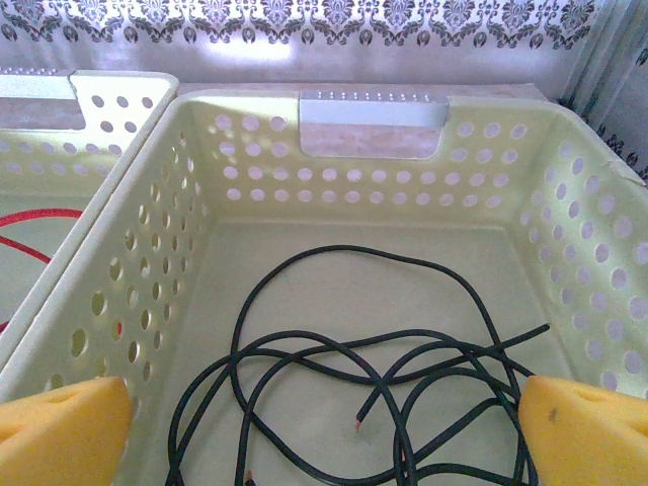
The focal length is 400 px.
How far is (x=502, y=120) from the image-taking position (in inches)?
8.38

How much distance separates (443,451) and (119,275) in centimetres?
14.7

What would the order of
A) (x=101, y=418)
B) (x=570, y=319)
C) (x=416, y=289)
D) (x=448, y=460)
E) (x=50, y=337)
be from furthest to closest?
(x=416, y=289)
(x=570, y=319)
(x=448, y=460)
(x=50, y=337)
(x=101, y=418)

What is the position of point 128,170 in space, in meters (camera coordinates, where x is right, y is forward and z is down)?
(-0.080, 0.162, -0.031)

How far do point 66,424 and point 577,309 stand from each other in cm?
20.1

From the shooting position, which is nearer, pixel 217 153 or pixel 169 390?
pixel 169 390

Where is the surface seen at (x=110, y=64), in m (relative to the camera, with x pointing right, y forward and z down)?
(-0.225, 0.415, -0.193)

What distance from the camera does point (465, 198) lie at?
246mm

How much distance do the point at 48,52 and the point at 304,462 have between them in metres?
0.47

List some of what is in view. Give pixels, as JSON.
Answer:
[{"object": "black cable", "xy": [344, 354]}]

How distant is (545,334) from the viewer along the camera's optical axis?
0.20 meters

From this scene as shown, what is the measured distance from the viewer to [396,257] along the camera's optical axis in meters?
0.23

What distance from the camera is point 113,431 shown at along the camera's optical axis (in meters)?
0.09

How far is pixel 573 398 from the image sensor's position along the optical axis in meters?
0.08

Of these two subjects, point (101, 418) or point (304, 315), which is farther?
point (304, 315)

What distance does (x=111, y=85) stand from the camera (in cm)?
22.2

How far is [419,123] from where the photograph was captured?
0.22m

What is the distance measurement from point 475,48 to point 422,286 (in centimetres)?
31.7
